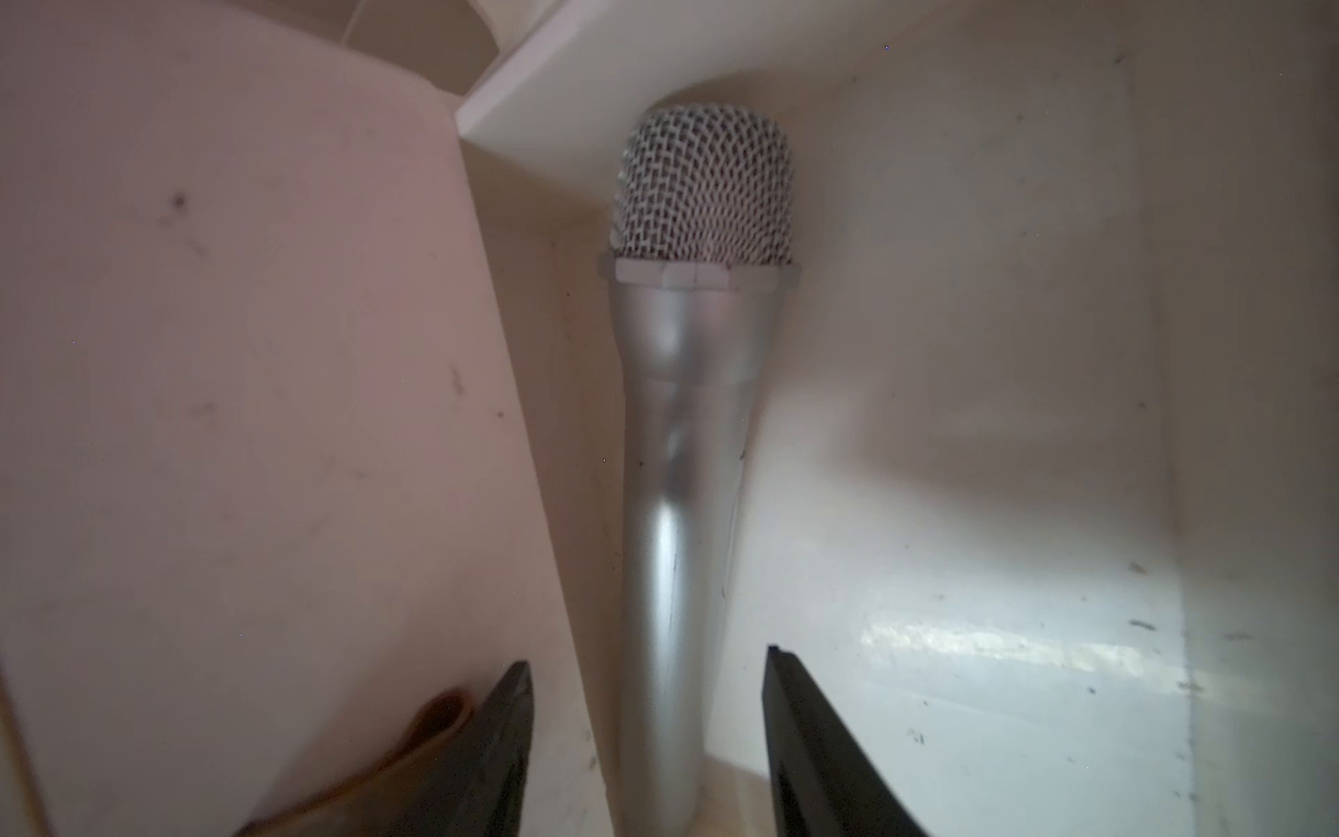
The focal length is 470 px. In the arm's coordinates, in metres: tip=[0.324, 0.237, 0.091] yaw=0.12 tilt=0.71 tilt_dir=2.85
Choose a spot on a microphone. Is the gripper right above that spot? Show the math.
Microphone: at (699, 271)
Going straight down, the gripper lands at: (800, 543)
Error right in the image ≈ -0.012 m
Error up in the image ≈ 0.079 m
Image right, in the arm's axes = (cos(yaw), sin(yaw)) = (cos(0.12), sin(0.12)) = (0.993, 0.120)
Image up, in the arm's axes = (-sin(yaw), cos(yaw)) = (-0.120, 0.993)
Move = error right × image right + error up × image up = -0.012 × (0.993, 0.120) + 0.079 × (-0.120, 0.993) = (-0.021, 0.077) m
Goal = tip + move = (0.324, 0.237) + (-0.021, 0.077) = (0.303, 0.314) m
Length of the move = √((-0.021)² + 0.077²) = 0.080 m
Lined up (within 0.02 m)? 0.080 ≥ 0.02, so no
